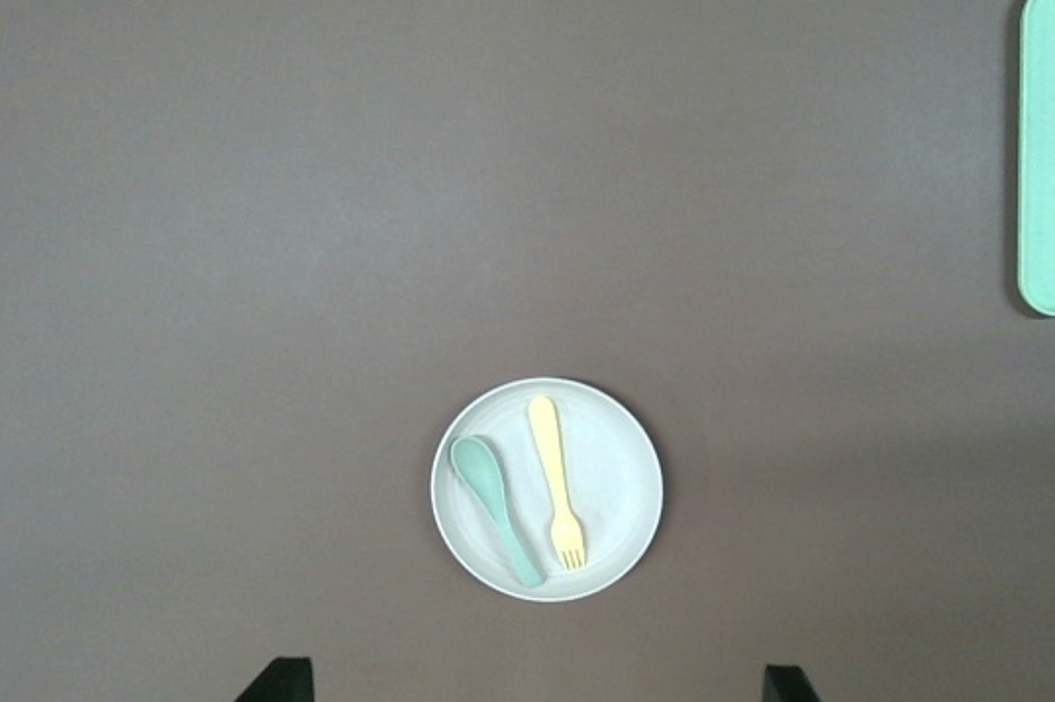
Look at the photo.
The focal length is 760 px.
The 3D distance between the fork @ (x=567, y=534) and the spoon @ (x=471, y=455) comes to 0.109 meters.
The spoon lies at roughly 0.658 meters from the camera.
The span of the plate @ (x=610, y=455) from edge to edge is 0.200 meters.
